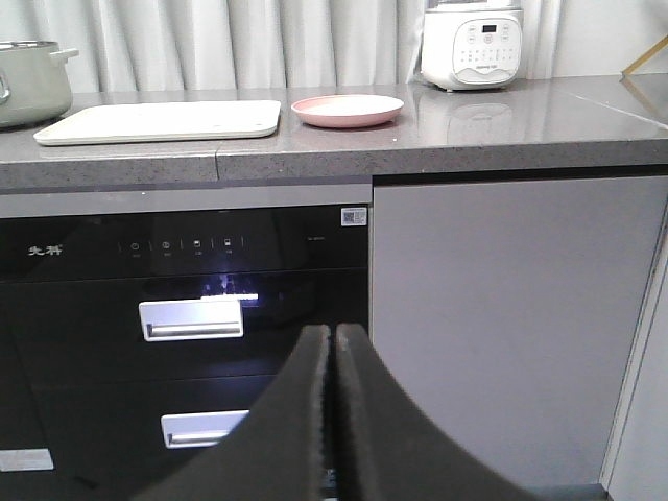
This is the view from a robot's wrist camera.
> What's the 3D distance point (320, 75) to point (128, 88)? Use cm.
48.7
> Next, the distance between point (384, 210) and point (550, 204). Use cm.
25.4
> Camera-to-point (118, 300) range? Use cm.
84.3
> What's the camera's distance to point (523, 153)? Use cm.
75.6
